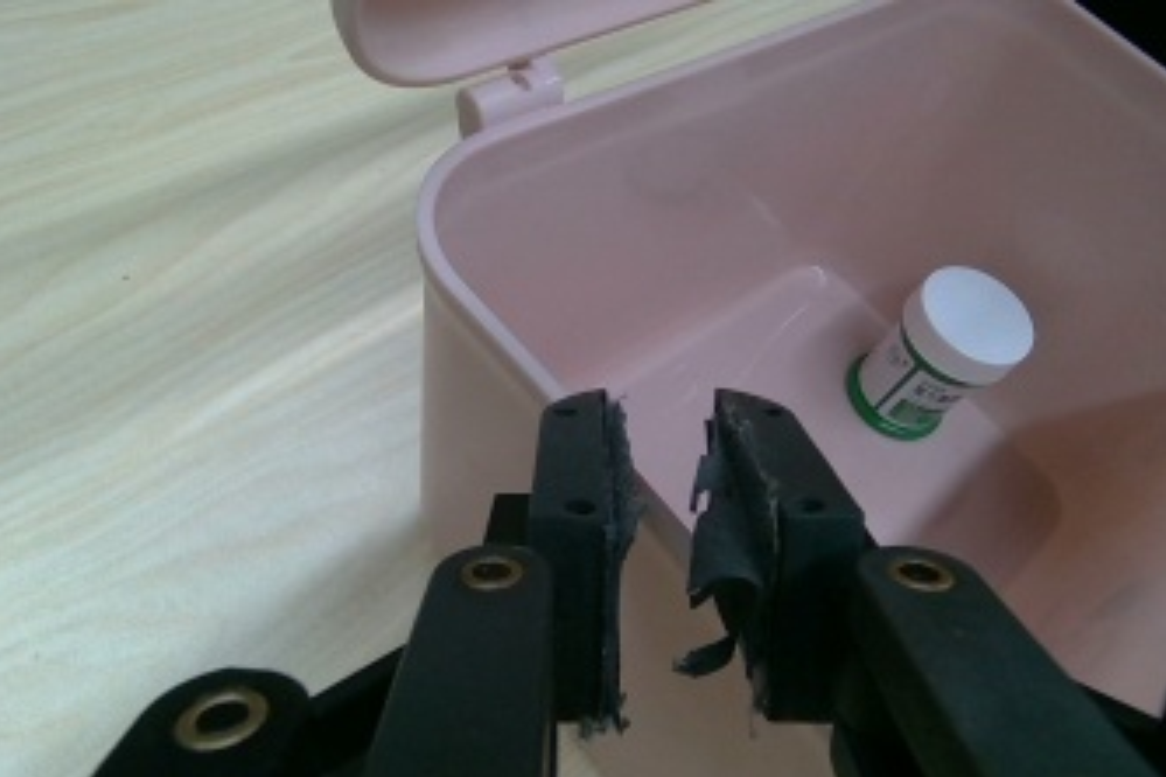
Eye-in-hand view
(1) When the lid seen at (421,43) is pulled away from the small white-capped bottle seen at (957,341), which side of the lid goes first, left or right?
Solution: left
(2) If a function returns true when its first argument is nearer the camera, does `check(the small white-capped bottle seen at (957,341), the latch)` return true?
Solution: no
(3) After rotating the image a quarter turn to the right, would the latch sit below or above the small white-capped bottle seen at (957,341)?
Solution: above
(4) If the camera may only move in a straight line, which of the small white-capped bottle seen at (957,341) or the lid is the longer trip to bump?
Solution: the small white-capped bottle
